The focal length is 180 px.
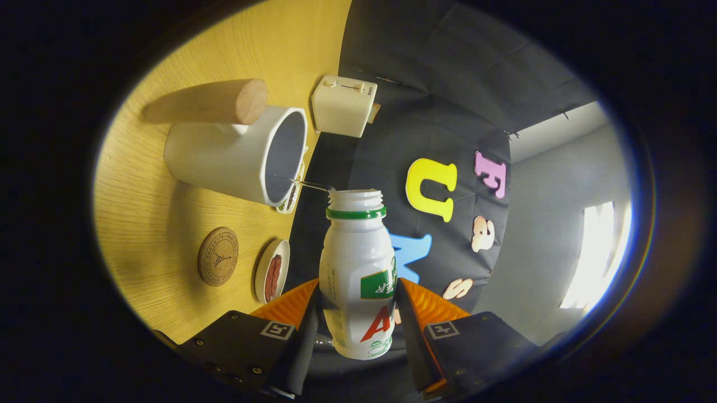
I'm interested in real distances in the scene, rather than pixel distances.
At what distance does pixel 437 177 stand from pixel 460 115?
632mm

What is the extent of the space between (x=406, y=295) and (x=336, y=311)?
0.050 metres

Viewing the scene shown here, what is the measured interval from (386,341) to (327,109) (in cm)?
67.0

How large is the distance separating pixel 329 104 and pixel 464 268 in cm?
116.3

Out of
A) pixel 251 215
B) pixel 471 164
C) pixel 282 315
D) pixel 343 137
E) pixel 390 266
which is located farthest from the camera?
pixel 471 164

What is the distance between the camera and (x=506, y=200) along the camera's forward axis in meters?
1.051

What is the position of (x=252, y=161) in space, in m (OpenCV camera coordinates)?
(-0.067, -0.033, 0.094)

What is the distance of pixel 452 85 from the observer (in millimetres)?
775

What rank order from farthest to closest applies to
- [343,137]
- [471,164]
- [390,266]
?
[471,164] → [343,137] → [390,266]

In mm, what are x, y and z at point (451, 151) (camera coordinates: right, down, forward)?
(528, -394, 967)

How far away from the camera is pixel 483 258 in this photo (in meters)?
0.970

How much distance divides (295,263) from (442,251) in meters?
0.755

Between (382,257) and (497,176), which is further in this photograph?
(497,176)

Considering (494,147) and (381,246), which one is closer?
(381,246)

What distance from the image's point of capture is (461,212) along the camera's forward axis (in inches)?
37.37

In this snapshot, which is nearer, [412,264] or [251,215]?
[251,215]

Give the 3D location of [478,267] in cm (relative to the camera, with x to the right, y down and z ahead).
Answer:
(74.5, 43.9, 96.0)

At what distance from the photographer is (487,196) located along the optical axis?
1007mm

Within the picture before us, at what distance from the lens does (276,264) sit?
1.301 ft

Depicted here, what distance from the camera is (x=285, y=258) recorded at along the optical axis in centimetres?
45.8

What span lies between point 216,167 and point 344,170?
0.760 m

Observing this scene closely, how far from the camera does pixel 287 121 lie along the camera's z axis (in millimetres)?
131

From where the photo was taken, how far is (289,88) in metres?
0.287
